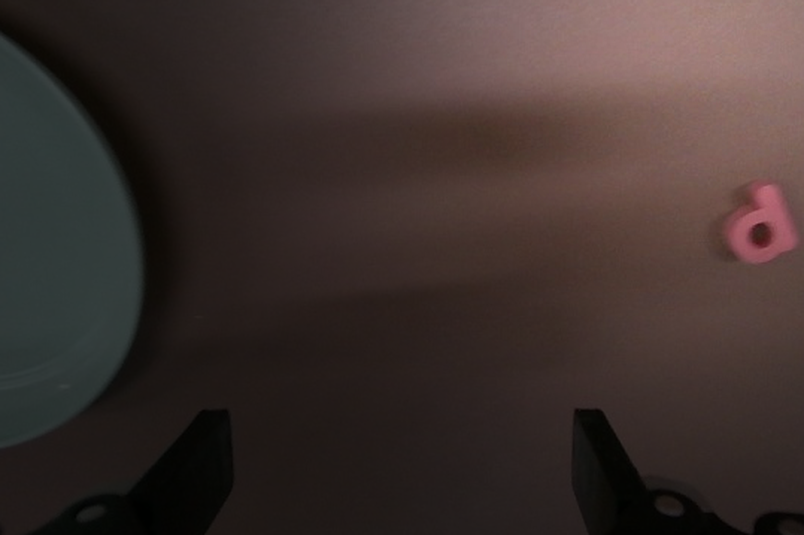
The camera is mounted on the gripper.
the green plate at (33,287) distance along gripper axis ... 8.6cm
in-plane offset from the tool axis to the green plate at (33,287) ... 16.6cm to the left, then 1.8cm up
